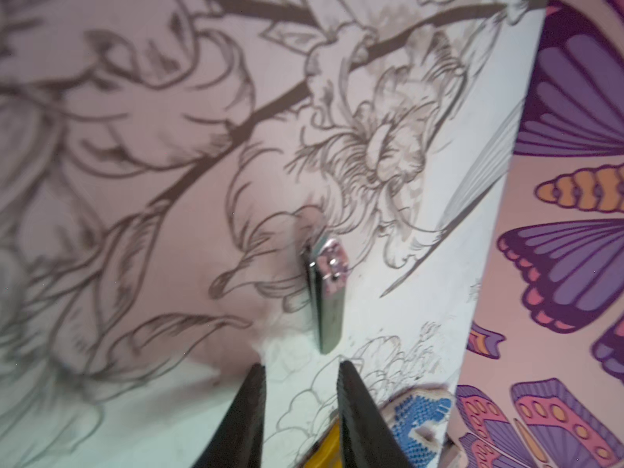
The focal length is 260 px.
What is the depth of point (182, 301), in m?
0.071
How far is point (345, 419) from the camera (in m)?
0.083
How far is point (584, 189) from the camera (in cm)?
16.3
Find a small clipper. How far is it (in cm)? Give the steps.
Pixel: (327, 260)
Edge pixels: (310, 295), (345, 289)
Size in pixels = √((345 − 310)² + (295 − 289)²) = 36 px
True size ≈ 1.3 cm
Distance from the camera = focal length × true size ÷ size in pixels = 260 × 1.3 ÷ 36 = 9.4 cm
